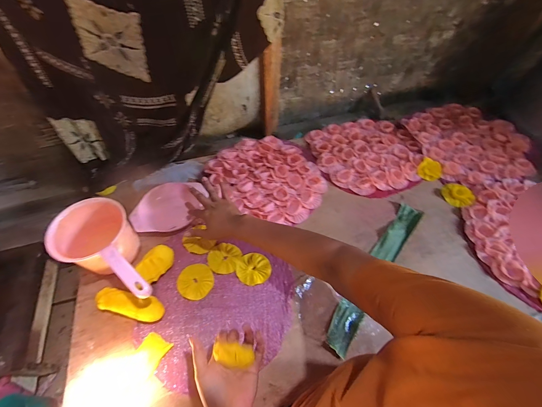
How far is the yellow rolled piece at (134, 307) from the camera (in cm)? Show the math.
Opposite edges: (94, 297), (164, 313)
True span: about 14.5 cm
Apparent span = sqrt((164 - 94)^2 + (313 - 297)^2) = 72 px
Focal length: about 250 px
Depth = focal length * true span / apparent span = 250 * 14.5 / 72 = 50.3 cm
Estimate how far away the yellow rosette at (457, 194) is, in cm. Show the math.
Opposite edges: (440, 191), (475, 200)
True span: about 10.2 cm
Apparent span = sqrt((475 - 440)^2 + (200 - 191)^2) = 36 px
Depth = focal length * true span / apparent span = 250 * 10.2 / 36 = 70.8 cm
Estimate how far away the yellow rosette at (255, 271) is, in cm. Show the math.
Opposite edges: (235, 269), (271, 269)
True span: about 8.4 cm
Apparent span = 271 - 235 = 36 px
Depth = focal length * true span / apparent span = 250 * 8.4 / 36 = 58.3 cm
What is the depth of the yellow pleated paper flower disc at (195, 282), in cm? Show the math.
Opposite edges: (176, 282), (214, 282)
True span: about 8.4 cm
Apparent span = 214 - 176 = 38 px
Depth = focal length * true span / apparent span = 250 * 8.4 / 38 = 55.3 cm
